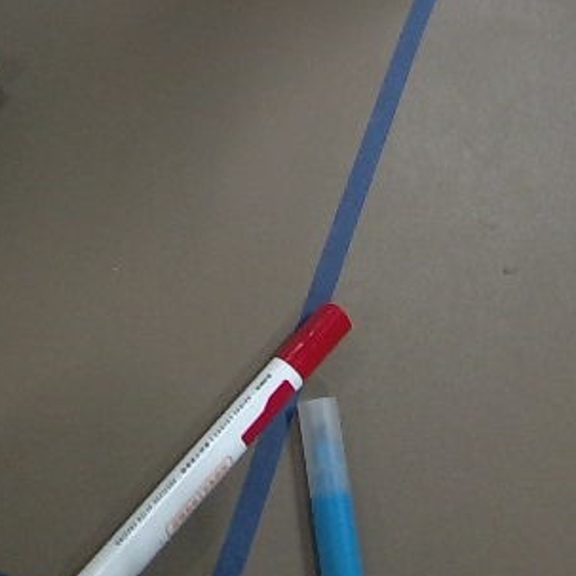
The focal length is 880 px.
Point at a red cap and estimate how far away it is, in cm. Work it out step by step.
Pixel: (320, 333)
Edge pixels: (291, 366), (343, 310)
Size in the image = sqrt((343 - 291)^2 + (366 - 310)^2) = 76 px
True size ≈ 3.0 cm
Depth = focal length * true size / size in the image = 880 * 3.0 / 76 = 34.7 cm
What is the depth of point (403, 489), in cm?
34.1
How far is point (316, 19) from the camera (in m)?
0.410
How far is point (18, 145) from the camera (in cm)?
36.1
